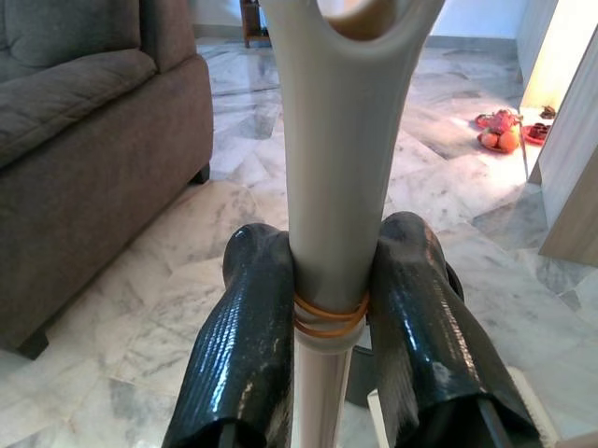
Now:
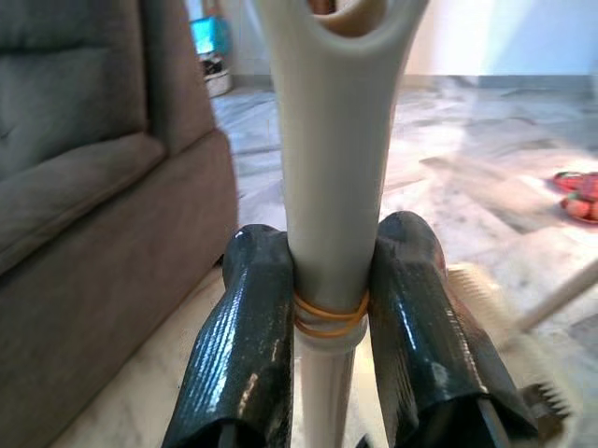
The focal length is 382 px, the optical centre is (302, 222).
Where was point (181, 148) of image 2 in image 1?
[169, 67]
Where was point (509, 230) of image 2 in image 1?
[437, 156]
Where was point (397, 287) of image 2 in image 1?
on the gripper
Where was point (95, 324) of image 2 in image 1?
[105, 204]
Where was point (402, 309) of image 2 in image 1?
on the gripper
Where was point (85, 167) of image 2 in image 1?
[94, 71]
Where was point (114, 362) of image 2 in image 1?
[118, 241]
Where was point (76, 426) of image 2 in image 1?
[86, 294]
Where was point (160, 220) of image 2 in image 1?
[154, 125]
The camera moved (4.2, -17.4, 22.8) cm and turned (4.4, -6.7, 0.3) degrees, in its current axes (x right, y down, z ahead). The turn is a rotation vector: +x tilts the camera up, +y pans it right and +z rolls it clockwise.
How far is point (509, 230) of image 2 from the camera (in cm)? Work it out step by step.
In image 1: (437, 156)
Lens distortion: small
Corrected for the turn = (437, 156) rotated by (-4.4, 6.7, -0.3) degrees = (488, 183)
Parallax in y = 183 − 230 = -47 px
Pixels from centre = 183 − 222 = -39 px
Depth = (focal length × move down − pixels from centre × move ahead) / parallax = (382 × (-17.4) − (-39) × 22.8) / (-47) = (-6646.8 − (-889.2)) / (-47) = -5757.6 / (-47) = 122.5 cm
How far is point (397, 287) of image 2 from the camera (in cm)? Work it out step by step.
In image 1: it moves with the camera, so can't triangulate
Depth ≈ 7.0 cm
